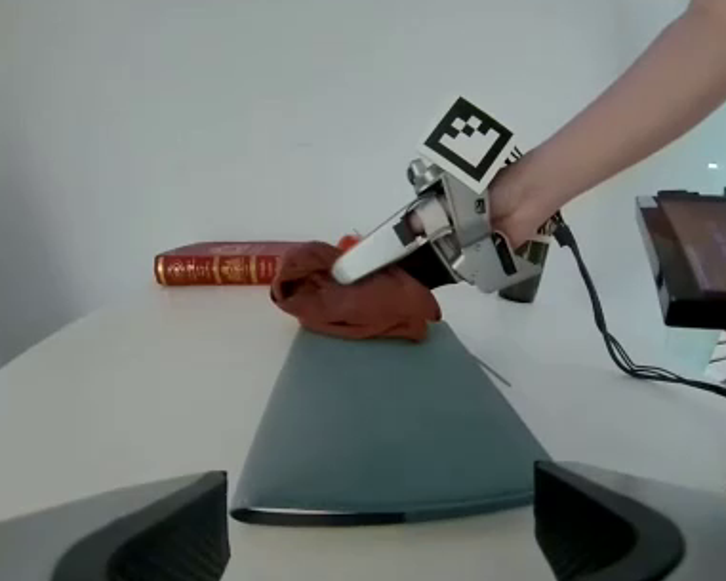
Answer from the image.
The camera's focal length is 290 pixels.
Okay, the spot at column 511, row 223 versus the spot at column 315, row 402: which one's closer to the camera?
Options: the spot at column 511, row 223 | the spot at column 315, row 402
the spot at column 315, row 402
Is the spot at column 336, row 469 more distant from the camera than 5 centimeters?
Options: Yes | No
Yes
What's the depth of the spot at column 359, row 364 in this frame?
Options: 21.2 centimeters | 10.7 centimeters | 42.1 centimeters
21.2 centimeters
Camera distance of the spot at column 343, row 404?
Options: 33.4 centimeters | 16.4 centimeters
16.4 centimeters
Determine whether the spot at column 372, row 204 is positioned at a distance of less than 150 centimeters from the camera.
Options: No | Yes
Yes
